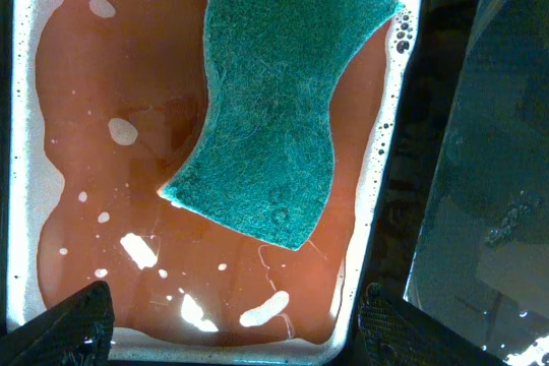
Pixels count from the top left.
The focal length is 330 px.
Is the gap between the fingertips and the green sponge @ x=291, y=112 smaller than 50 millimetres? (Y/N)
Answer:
N
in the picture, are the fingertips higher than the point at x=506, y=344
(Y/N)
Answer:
Y
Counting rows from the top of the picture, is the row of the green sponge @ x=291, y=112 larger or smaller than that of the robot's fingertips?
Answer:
smaller
